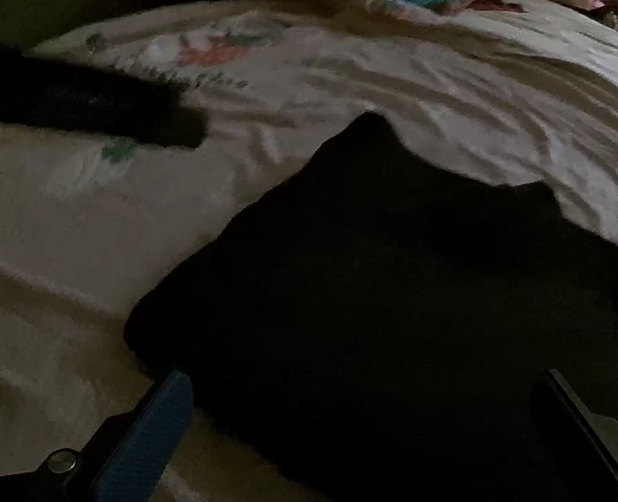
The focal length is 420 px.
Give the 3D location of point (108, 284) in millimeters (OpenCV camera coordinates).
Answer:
(-110, 17, 208)

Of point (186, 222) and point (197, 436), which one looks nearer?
point (197, 436)

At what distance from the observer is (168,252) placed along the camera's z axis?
0.230 metres

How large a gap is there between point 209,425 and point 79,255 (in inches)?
5.15

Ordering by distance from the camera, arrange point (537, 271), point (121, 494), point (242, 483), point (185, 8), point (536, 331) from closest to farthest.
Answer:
point (121, 494) → point (242, 483) → point (536, 331) → point (537, 271) → point (185, 8)

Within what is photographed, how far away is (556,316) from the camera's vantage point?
7.97 inches

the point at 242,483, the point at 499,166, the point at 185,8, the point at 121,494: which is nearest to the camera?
the point at 121,494

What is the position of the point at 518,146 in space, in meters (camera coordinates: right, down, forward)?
(0.189, -0.097, 0.340)

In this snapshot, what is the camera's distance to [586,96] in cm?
42.3

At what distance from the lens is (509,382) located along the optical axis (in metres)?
0.167

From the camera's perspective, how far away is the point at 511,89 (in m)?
0.426

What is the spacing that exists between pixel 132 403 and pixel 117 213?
0.132 m

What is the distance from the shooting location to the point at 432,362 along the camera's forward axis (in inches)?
6.80

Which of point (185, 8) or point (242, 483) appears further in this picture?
point (185, 8)

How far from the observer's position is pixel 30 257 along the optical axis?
213 millimetres

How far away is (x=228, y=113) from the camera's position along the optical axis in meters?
0.334

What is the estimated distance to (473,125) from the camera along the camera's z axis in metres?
0.358

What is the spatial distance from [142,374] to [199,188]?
0.136m

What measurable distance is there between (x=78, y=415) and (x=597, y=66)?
952 millimetres

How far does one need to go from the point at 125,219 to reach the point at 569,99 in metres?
0.502

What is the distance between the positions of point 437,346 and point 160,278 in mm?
146

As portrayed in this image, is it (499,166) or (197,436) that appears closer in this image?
(197,436)

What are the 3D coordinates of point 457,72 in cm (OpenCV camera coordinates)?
(16.9, -21.2, 43.8)
